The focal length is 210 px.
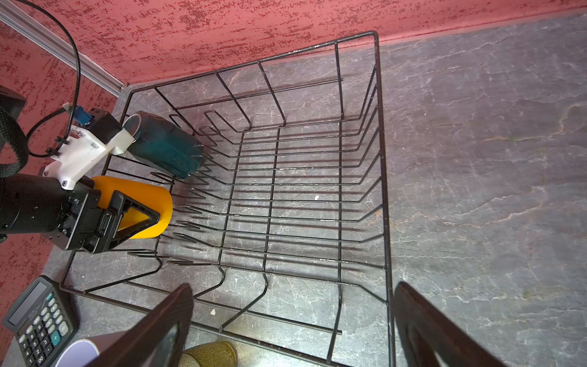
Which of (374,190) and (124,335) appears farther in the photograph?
(374,190)

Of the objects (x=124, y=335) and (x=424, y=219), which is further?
(x=424, y=219)

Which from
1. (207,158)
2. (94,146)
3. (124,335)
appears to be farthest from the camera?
(207,158)

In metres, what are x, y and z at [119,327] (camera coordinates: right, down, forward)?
(-0.318, 0.257, 0.382)

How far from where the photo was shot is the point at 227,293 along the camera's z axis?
1.101 ft

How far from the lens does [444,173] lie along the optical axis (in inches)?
11.37

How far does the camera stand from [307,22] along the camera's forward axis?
0.40 metres

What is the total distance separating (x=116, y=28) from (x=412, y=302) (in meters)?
0.71

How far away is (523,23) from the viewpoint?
12.36 inches

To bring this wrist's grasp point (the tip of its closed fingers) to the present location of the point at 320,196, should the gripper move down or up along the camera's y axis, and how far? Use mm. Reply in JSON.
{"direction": "up", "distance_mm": 25}

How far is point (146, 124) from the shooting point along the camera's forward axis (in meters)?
0.32

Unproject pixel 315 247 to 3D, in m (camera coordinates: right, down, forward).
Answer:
(0.040, 0.096, 0.314)

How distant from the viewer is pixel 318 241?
12.41 inches

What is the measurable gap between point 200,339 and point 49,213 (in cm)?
25.9

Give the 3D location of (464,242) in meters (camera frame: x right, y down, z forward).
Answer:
(0.220, 0.073, 0.258)

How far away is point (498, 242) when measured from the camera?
0.25 meters

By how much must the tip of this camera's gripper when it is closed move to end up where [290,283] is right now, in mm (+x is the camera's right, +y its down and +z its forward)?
(0, 96, 215)

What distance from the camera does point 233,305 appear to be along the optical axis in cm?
32.7

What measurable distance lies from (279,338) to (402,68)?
17.71 inches

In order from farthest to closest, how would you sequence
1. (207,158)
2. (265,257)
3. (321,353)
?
(207,158) > (265,257) > (321,353)

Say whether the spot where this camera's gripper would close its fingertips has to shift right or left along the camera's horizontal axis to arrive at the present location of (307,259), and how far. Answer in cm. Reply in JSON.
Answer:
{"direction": "right", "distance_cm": 2.4}

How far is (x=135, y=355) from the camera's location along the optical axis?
2.46 inches

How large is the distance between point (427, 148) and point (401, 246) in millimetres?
141

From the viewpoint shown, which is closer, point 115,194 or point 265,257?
point 115,194

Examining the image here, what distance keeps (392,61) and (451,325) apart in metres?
0.41

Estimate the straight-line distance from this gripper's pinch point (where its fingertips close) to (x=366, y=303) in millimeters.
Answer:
228

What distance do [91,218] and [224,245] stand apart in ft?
0.60
